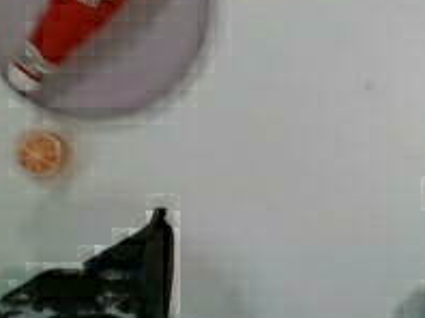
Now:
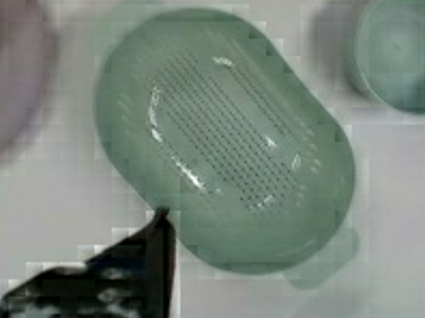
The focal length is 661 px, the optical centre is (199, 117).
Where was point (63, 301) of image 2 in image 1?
on the gripper
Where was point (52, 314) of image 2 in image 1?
on the gripper
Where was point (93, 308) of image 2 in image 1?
on the gripper
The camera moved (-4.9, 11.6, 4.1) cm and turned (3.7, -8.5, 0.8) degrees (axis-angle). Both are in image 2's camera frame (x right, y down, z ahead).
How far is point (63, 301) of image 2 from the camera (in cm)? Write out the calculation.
In image 1: it moves with the camera, so can't triangulate
Depth ≈ 11.3 cm
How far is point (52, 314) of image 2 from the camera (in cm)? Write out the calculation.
In image 1: it moves with the camera, so can't triangulate
Depth ≈ 10.9 cm
